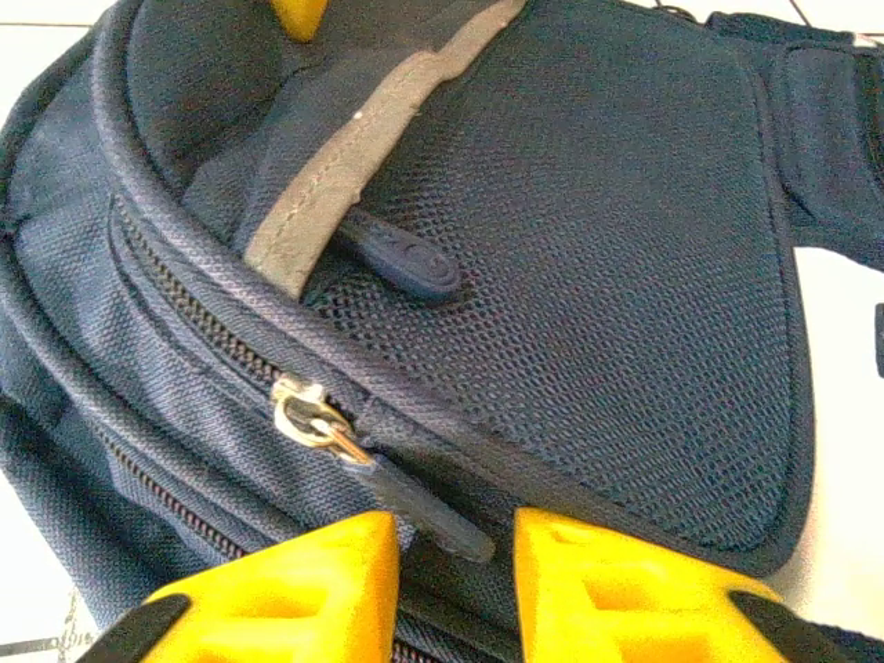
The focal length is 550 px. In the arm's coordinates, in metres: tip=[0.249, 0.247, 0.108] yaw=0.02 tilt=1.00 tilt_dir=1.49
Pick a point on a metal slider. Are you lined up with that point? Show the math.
Metal slider: pixel (307, 415)
Going straight down, the gripper lands at: (453, 539)
Offset right in the image: about -0.025 m
Offset up in the image: about 0.015 m
Image right, in the arm's axes = (cos(yaw), sin(yaw)) = (cos(0.02), sin(0.02)) = (1.000, 0.020)
Image up, in the arm's axes = (-sin(yaw), cos(yaw)) = (-0.020, 1.000)
Move = offset right * image right + offset up * image up = -0.025 * (1.000, 0.020) + 0.015 * (-0.020, 1.000) = (-0.025, 0.014) m
Target = tip + move = (0.249, 0.247) + (-0.025, 0.014) = (0.224, 0.261) m
Distance to move = sqrt((-0.025)^2 + 0.014^2) = 0.029 m
Lined up (within 0.02 m)? 0.029 >= 0.02, so no
